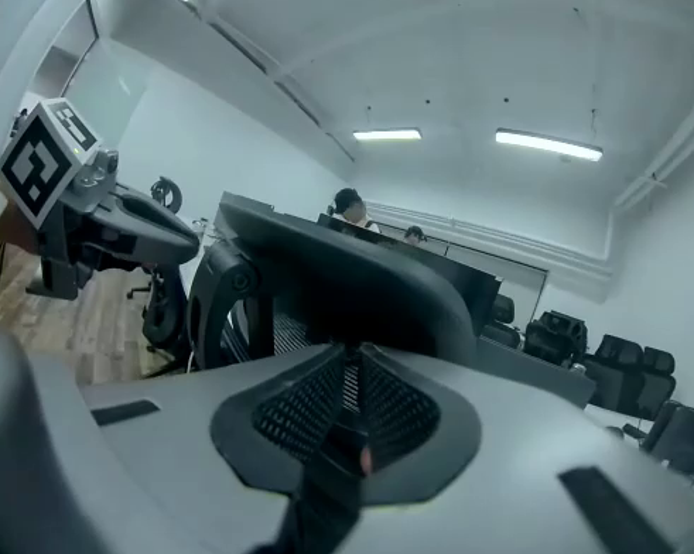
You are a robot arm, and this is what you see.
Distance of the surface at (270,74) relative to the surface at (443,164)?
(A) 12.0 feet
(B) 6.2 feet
(A) 12.0 feet
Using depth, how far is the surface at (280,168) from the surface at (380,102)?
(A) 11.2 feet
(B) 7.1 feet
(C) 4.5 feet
(B) 7.1 feet
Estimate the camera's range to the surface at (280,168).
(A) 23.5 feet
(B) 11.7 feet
(B) 11.7 feet
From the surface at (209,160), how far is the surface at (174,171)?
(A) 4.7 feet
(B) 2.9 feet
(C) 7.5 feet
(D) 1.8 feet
(D) 1.8 feet
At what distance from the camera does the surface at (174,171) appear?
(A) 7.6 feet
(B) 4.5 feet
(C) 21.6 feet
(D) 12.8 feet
(A) 7.6 feet
